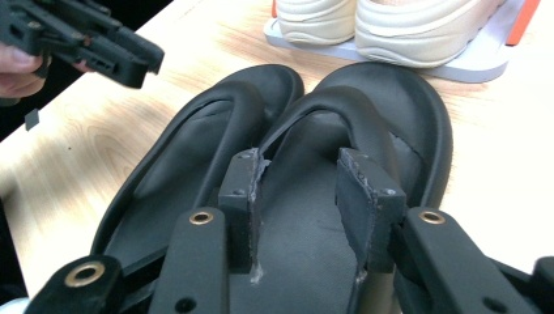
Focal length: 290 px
The distance from the camera to the spot at (254, 161) is 9.4 centimeters.
Measured from the camera, the spot at (433, 84) is 22.7 centimeters away.
The distance from the camera to the spot at (440, 46) is 20.2 centimeters.
